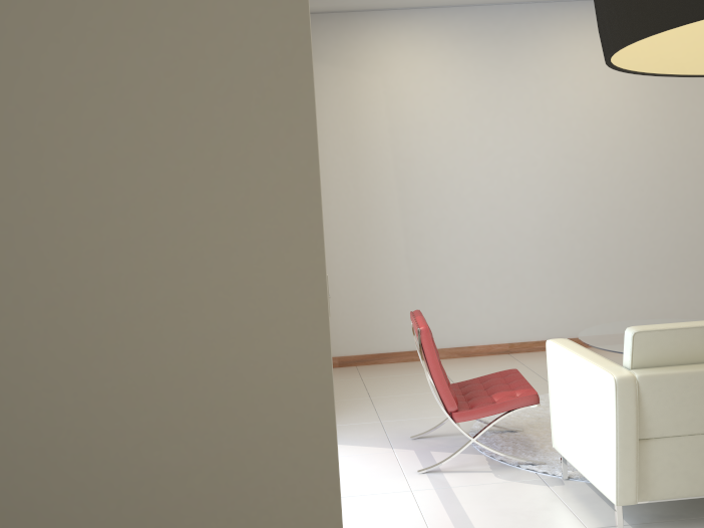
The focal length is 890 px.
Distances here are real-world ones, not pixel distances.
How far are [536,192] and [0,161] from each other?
656 centimetres

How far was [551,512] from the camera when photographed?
437 cm

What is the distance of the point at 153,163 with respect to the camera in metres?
2.10

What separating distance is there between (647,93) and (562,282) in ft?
6.28

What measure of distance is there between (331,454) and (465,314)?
238 inches

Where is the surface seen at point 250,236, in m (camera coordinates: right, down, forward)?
(-0.24, -0.07, 2.13)

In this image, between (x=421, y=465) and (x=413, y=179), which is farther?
(x=413, y=179)

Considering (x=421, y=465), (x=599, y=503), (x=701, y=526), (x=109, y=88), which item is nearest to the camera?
(x=109, y=88)

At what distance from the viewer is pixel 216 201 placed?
6.95ft

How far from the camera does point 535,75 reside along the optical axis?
26.3ft

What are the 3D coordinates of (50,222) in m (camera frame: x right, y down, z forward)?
(-0.71, -0.10, 2.09)

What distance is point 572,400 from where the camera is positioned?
443 cm

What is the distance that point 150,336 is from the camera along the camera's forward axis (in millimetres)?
2131

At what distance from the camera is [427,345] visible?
499 centimetres

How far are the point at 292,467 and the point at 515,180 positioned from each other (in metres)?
6.25

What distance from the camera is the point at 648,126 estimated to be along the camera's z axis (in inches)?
321

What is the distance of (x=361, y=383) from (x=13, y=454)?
17.5ft

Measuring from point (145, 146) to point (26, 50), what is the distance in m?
0.36

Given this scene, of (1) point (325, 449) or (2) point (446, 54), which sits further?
(2) point (446, 54)

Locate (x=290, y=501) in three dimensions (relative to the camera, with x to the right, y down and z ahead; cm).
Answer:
(-15, 57, 219)

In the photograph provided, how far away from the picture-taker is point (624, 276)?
27.0 ft

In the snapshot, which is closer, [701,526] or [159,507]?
[159,507]

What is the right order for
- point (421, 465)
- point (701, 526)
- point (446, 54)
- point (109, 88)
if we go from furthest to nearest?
point (446, 54), point (421, 465), point (701, 526), point (109, 88)
